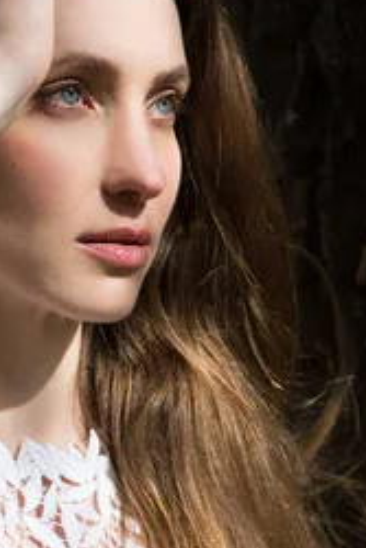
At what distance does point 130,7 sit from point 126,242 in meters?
0.24

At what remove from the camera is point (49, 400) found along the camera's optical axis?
228 cm

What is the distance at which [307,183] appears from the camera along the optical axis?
2786 mm

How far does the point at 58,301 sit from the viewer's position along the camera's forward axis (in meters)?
2.13

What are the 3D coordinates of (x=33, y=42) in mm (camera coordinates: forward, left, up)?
(1976, 136, 211)

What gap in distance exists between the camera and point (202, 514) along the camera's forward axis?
2.36 metres

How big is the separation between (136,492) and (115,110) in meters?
0.44

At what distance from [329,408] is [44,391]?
50cm

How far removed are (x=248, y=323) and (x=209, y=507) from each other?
30cm

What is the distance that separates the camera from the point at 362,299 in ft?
8.96

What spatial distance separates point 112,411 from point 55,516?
20cm

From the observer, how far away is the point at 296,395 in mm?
2703

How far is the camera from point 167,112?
89.1 inches

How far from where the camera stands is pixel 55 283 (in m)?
2.12

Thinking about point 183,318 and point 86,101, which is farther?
point 183,318

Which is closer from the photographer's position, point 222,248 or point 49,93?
point 49,93

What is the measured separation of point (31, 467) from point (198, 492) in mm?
234

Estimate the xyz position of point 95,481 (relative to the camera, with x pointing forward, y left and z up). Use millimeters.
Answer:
(2302, 94, -223)

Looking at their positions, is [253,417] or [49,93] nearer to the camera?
[49,93]

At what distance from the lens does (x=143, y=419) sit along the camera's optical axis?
94.4 inches

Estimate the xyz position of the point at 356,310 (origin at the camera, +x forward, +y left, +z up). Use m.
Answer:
(2.74, -0.22, -0.05)
